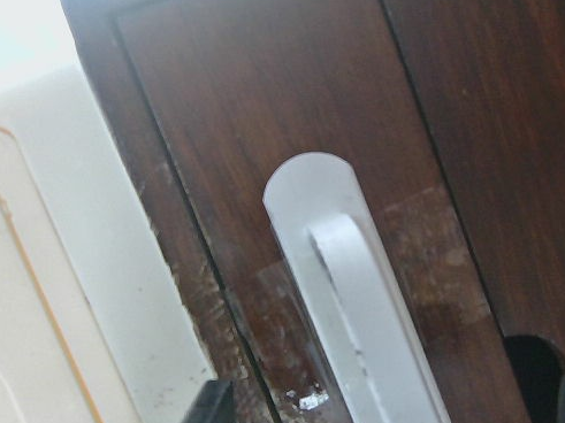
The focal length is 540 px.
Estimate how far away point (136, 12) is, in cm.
16.2
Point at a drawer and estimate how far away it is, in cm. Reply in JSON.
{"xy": [497, 144], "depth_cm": 18.0}
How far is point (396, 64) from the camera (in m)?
0.174
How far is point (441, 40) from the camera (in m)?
0.176
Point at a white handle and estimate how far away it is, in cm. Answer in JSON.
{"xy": [371, 352], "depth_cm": 14.2}
